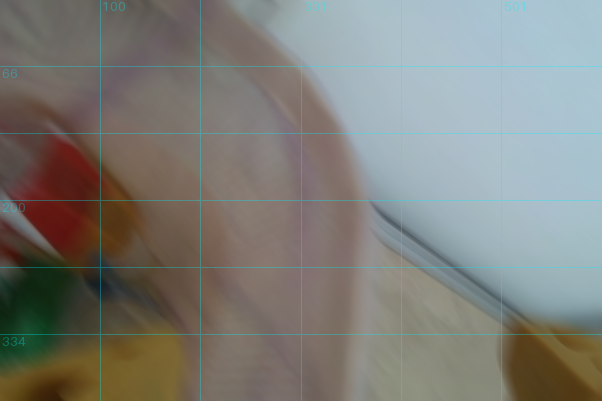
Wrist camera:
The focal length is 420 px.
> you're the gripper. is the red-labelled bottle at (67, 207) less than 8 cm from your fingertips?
no
